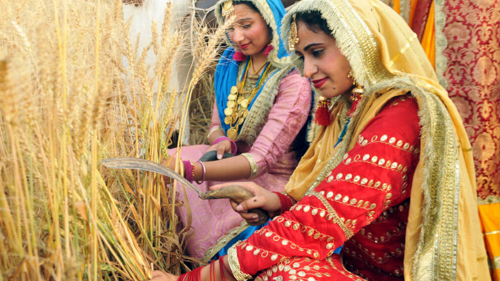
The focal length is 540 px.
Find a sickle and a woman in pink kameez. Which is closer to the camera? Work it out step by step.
Sickle: at (209, 195), depth: about 111.8 cm
Woman in pink kameez: at (245, 118), depth: about 165.2 cm
Compare the depths: 111.8 < 165.2
Answer: sickle
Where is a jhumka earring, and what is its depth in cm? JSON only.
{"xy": [354, 94], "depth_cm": 115.3}
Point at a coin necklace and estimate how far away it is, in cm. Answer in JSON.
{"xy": [241, 101], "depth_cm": 167.8}
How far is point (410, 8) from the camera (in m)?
1.646
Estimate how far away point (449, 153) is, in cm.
100.8
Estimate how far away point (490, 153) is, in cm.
146.4
